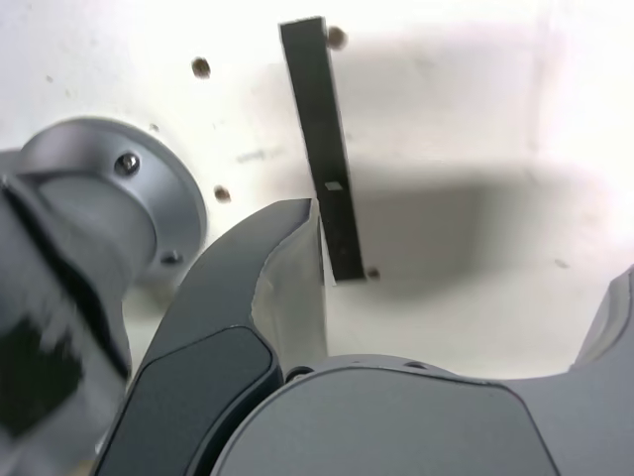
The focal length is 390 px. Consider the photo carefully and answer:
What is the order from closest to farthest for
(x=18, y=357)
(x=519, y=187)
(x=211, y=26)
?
1. (x=18, y=357)
2. (x=211, y=26)
3. (x=519, y=187)

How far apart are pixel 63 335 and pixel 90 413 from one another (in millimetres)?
35

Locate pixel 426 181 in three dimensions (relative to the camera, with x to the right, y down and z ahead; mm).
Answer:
(60, -30, 205)

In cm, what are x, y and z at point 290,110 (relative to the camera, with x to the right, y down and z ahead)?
(-1.1, -6.3, 18.9)

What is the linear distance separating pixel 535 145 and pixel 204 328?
186mm

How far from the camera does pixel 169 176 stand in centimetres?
20.2

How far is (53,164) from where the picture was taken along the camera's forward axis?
18.8 centimetres

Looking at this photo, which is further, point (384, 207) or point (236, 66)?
point (384, 207)

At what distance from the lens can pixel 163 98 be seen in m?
0.190

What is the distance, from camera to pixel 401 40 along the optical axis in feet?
0.554

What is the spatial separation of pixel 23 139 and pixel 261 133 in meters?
0.130

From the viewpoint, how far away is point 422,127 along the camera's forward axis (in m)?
0.189

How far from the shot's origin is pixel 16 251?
12.9 centimetres

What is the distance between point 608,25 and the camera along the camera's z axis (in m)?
0.161

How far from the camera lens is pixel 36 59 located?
18.3 cm

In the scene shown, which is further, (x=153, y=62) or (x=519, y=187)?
(x=519, y=187)

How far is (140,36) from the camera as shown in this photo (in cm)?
17.5

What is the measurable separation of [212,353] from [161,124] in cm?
16.1

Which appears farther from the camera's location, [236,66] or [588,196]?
[588,196]

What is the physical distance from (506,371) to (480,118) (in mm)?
195

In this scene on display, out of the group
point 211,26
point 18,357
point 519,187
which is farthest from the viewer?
point 519,187

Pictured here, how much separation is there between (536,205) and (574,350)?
0.128m

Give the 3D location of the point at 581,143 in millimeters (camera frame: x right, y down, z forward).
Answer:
(131, -47, 188)
